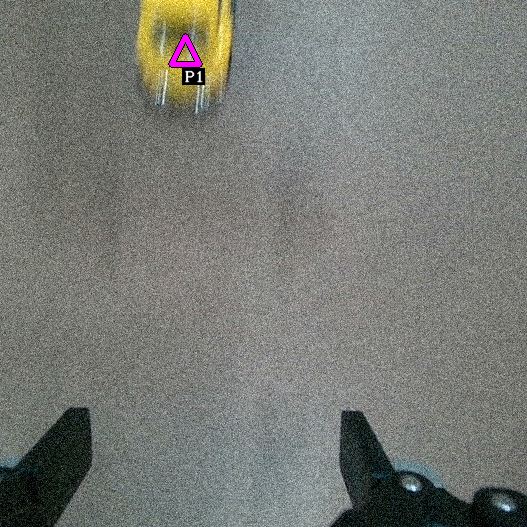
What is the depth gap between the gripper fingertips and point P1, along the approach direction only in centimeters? 4.0cm
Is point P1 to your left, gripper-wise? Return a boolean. True
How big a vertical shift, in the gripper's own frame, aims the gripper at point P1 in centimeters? Up: 15.1cm
